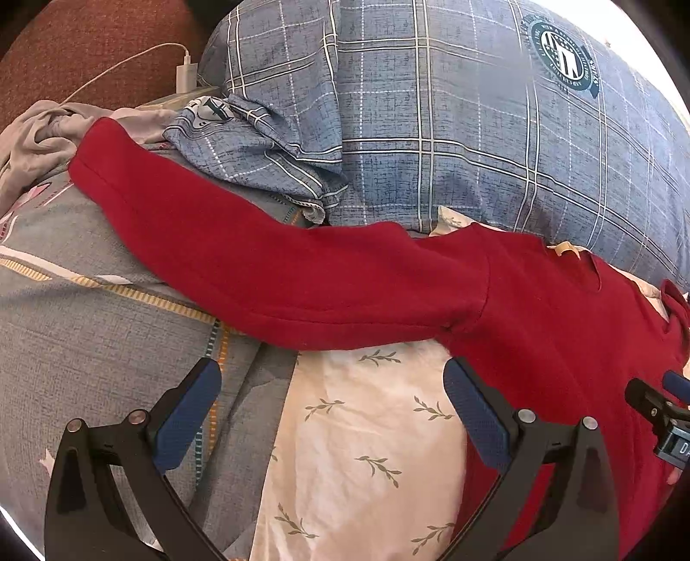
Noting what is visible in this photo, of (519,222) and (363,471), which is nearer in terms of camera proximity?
(363,471)

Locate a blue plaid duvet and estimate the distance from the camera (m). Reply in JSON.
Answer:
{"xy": [431, 130], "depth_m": 0.260}

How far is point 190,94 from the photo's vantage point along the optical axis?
28.9cm

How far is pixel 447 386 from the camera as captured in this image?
0.099 metres

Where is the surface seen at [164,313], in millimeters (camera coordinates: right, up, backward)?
(-104, -19, -141)

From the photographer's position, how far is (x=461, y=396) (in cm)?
8.6

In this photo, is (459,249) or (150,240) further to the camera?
(459,249)

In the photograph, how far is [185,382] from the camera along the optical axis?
3.20 inches

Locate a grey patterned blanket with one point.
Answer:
(86, 337)

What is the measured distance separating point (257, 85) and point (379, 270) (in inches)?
11.86

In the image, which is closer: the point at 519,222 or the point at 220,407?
the point at 220,407

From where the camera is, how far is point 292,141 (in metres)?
0.269

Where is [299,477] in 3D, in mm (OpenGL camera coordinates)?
(-17, -105, -114)

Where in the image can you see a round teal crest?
(564, 55)

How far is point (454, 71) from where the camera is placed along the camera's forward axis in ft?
0.743

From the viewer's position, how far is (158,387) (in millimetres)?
118

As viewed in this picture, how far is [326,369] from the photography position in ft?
0.558

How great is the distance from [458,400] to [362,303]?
0.302 ft

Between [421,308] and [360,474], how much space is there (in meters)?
0.108

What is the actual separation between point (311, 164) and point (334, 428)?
0.259 meters
